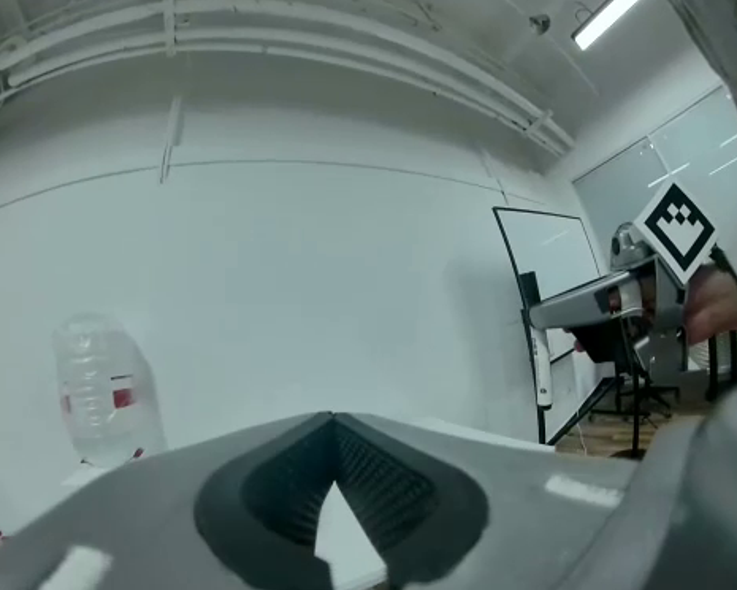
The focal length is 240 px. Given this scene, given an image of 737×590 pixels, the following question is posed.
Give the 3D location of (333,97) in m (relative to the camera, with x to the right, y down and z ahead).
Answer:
(-0.188, -1.328, 1.322)

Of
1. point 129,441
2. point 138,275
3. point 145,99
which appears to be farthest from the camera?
point 145,99

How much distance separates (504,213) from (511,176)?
47.15 inches

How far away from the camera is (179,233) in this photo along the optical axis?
77.8cm

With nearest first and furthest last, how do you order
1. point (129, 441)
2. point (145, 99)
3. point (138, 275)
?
1. point (129, 441)
2. point (138, 275)
3. point (145, 99)

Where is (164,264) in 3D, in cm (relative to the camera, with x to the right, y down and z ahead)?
(-79.5, -12.3, 72.9)

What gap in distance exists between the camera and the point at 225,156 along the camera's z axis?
929 millimetres

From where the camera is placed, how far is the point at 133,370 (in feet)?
1.879

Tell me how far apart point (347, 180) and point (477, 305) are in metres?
1.007

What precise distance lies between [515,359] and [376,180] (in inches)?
54.53

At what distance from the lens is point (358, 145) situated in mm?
1284

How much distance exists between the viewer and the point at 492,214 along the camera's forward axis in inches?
65.34

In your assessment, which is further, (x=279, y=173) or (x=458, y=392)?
(x=458, y=392)

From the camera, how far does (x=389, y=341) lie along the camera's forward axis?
106.8 centimetres

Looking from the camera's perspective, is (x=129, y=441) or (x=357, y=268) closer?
(x=129, y=441)

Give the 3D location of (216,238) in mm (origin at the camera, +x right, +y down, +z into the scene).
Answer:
(-617, -235, 842)

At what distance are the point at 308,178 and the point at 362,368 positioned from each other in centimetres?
93.6

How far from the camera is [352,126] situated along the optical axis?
130.9 cm

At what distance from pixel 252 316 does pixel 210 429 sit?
459 mm

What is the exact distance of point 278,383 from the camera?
831mm

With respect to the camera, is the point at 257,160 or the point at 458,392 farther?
the point at 458,392

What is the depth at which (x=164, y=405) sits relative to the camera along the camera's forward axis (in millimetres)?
628

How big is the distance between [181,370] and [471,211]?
1833 mm
